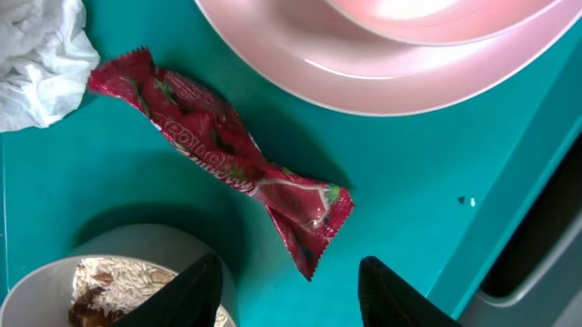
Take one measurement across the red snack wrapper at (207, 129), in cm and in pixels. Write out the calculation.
Actual span ≈ 13.0 cm
Edges: (123, 56), (331, 238)
Span in pixels = sqrt((331 - 123)^2 + (238 - 56)^2) = 276 px
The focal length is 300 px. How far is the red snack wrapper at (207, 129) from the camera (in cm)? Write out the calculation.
Depth = focal length * actual span / span in pixels = 300 * 13.0 / 276 = 14.1 cm
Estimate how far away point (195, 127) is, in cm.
11.9
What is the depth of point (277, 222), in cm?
14.4
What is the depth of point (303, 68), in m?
0.13
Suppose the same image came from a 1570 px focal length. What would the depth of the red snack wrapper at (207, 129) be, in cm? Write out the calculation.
Depth = focal length * actual span / span in pixels = 1570 * 13.0 / 276 = 73.9 cm
